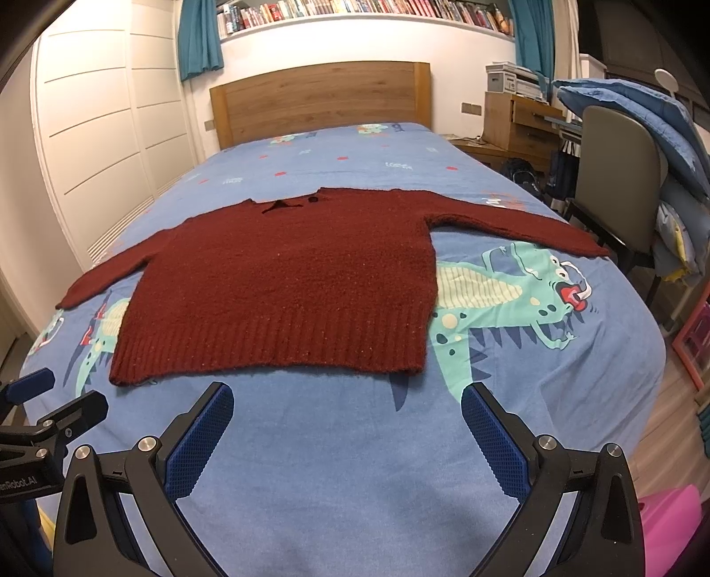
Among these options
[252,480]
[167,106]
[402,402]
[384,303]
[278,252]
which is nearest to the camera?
[252,480]

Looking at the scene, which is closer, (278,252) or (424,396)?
(424,396)

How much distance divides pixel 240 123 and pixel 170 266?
1.771m

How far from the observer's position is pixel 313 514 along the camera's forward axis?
0.169 m

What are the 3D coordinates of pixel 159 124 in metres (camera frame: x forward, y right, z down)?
(1.180, -1.261, -1.162)

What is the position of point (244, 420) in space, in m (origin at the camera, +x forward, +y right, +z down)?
(0.233, -0.103, 0.114)

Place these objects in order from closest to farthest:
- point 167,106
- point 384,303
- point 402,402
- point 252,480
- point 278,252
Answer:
point 252,480 → point 402,402 → point 384,303 → point 278,252 → point 167,106

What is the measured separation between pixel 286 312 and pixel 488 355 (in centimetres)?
23.0

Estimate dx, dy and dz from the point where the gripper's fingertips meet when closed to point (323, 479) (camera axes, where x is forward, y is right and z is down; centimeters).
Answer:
(6.3, -2.4, 10.9)

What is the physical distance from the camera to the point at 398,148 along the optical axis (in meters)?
1.034

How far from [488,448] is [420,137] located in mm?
1521

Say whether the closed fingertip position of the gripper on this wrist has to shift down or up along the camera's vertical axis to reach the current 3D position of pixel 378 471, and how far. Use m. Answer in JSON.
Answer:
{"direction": "down", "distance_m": 0.102}

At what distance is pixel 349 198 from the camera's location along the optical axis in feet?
1.762

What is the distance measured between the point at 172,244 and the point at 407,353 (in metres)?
0.500

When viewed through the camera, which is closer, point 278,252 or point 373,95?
point 278,252

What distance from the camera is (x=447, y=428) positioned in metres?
0.217

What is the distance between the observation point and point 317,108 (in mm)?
1557

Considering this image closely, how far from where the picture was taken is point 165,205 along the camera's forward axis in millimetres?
783

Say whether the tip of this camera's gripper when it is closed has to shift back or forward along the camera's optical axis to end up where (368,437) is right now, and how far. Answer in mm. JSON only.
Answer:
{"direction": "forward", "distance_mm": 90}

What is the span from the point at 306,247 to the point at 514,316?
0.302m

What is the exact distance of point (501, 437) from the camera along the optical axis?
7.1cm

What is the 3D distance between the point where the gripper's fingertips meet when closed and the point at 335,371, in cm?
14.2

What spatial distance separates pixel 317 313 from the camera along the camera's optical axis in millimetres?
305

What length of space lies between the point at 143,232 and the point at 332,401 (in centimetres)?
76.8

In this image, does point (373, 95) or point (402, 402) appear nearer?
point (402, 402)

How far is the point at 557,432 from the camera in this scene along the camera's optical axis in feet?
0.615

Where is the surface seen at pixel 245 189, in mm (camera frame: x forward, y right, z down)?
(732, -318, -336)
